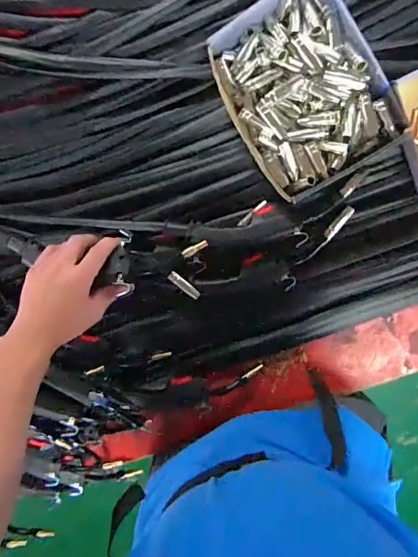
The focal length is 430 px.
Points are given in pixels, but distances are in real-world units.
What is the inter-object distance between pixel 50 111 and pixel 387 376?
0.703 meters

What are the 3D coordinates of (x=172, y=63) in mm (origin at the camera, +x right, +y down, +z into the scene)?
(-58, -340, 661)

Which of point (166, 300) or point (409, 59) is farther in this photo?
point (166, 300)

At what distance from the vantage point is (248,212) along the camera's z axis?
0.628 meters

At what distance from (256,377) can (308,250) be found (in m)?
0.244

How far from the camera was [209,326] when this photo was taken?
0.716m

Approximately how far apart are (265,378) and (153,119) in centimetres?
46.5

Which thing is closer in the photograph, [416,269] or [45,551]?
[416,269]

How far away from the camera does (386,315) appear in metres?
0.674

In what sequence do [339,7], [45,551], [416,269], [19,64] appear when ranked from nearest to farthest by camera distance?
1. [339,7]
2. [416,269]
3. [19,64]
4. [45,551]

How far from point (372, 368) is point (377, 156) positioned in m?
0.335

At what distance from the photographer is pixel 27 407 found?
0.495m

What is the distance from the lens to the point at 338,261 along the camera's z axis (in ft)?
2.131

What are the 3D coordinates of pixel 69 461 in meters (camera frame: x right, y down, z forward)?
(-0.243, 0.319, 0.768)

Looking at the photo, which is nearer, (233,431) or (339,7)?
(339,7)

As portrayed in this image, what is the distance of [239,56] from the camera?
1.880 feet

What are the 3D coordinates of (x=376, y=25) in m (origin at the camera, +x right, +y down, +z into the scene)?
(0.237, -0.357, 0.585)

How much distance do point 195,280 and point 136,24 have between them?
41.5 cm

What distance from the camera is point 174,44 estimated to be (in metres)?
0.656

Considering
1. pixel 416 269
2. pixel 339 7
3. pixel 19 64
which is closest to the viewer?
pixel 339 7

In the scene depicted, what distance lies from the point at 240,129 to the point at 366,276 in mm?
291

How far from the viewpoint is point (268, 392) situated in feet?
2.386

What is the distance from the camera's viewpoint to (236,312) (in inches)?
27.64
